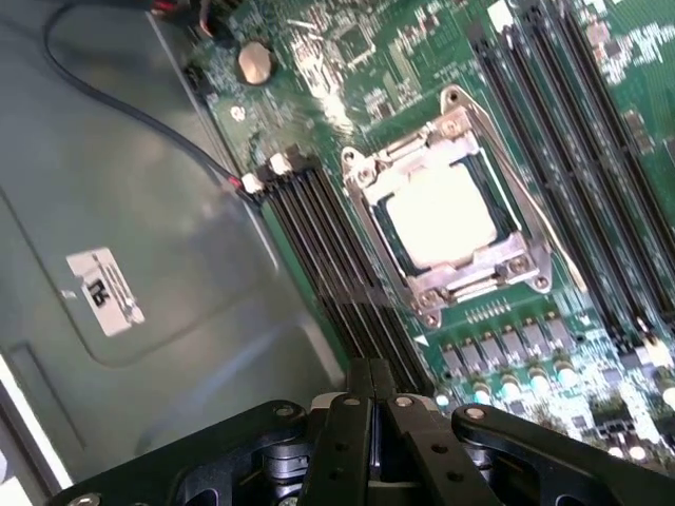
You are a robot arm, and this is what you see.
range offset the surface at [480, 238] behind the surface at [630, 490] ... 4.7 in
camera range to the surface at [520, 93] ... 6.9 in
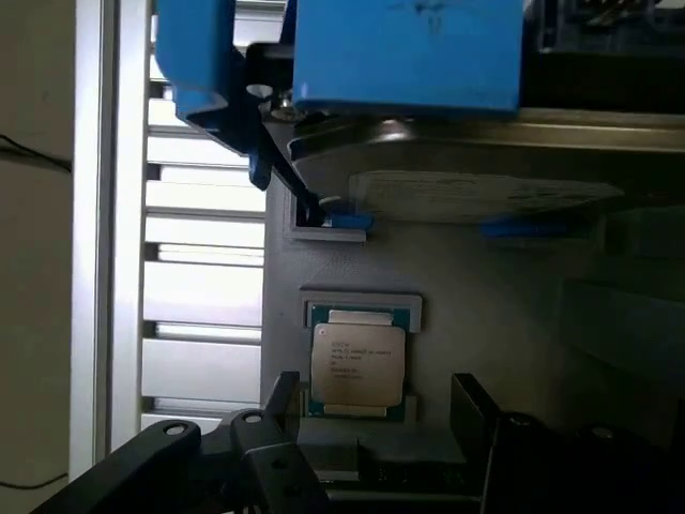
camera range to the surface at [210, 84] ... 1.7 in
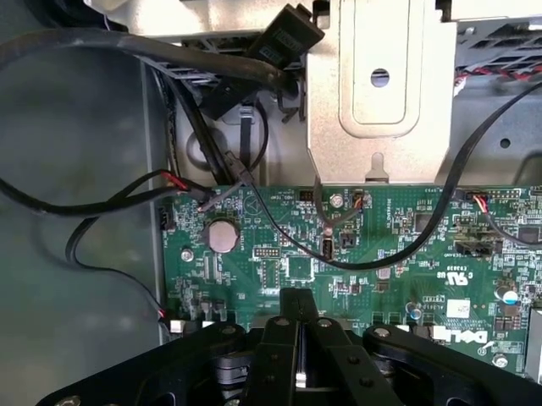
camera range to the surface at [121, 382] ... 3.1 in
